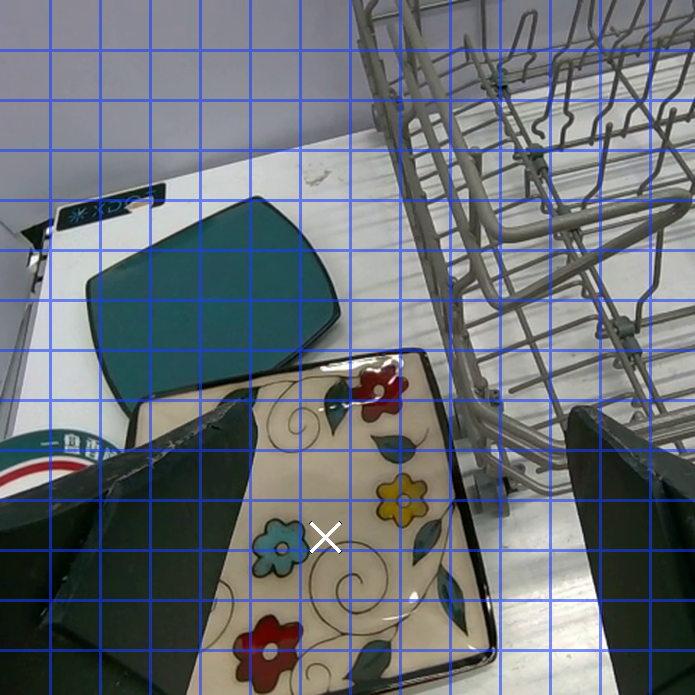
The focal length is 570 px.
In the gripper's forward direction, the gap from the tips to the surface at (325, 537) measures 2.0 inches.
